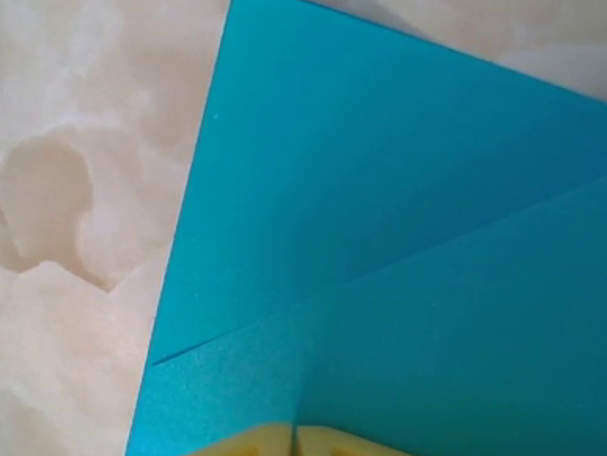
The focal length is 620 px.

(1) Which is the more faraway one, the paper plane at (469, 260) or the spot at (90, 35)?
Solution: The spot at (90, 35).
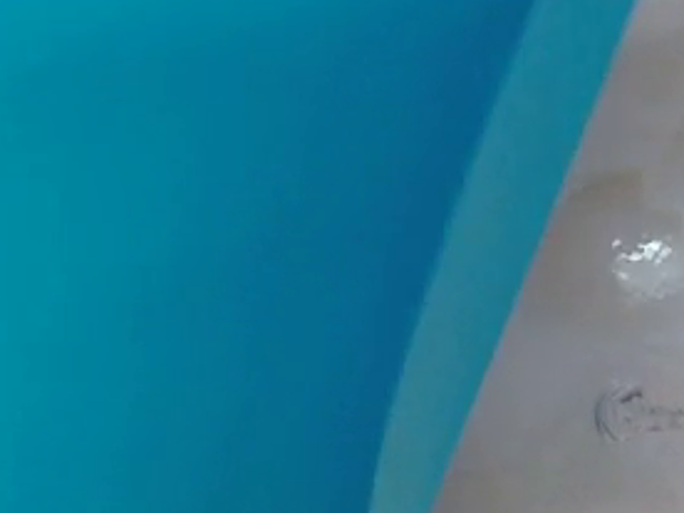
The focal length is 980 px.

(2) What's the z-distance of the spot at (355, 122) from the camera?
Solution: 0.129 metres.
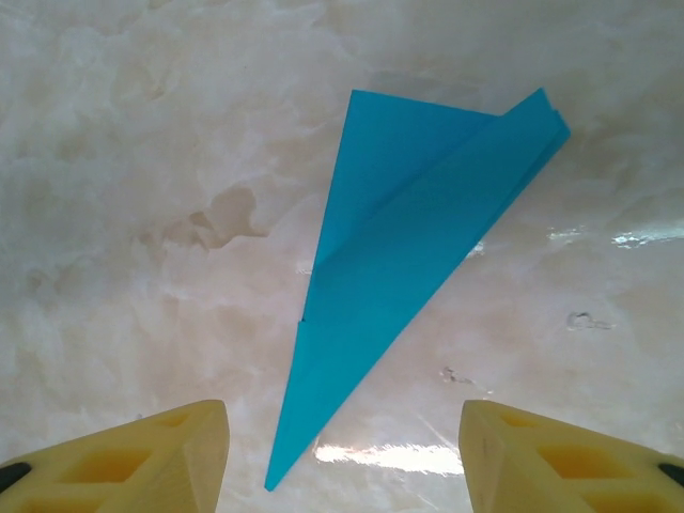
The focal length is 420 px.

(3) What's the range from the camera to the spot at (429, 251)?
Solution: 0.173 metres.
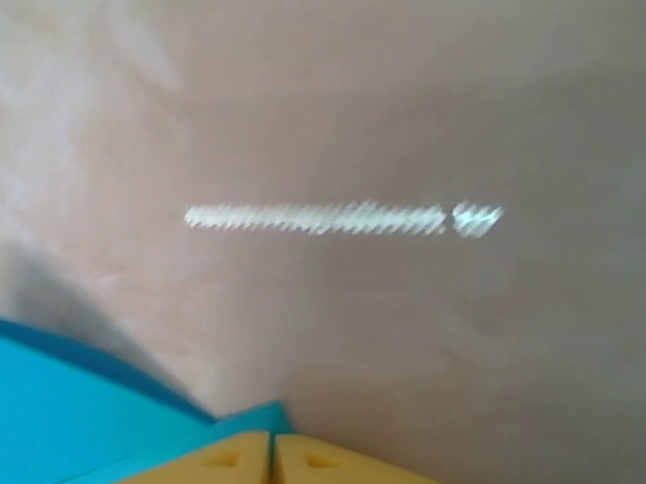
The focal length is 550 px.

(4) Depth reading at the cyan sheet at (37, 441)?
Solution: 0.106 metres.
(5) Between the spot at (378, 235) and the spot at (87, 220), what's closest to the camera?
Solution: The spot at (378, 235).
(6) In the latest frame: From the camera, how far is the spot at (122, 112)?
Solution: 0.098 metres.
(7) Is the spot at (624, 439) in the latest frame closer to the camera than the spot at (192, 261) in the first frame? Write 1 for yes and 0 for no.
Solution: 1
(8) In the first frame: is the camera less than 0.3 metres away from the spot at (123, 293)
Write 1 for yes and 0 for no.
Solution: 1
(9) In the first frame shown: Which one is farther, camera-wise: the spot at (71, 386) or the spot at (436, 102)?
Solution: The spot at (71, 386).
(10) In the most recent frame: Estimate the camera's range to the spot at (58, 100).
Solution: 0.103 metres.
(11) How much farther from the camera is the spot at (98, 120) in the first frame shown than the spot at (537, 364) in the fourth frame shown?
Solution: 0.027 metres.
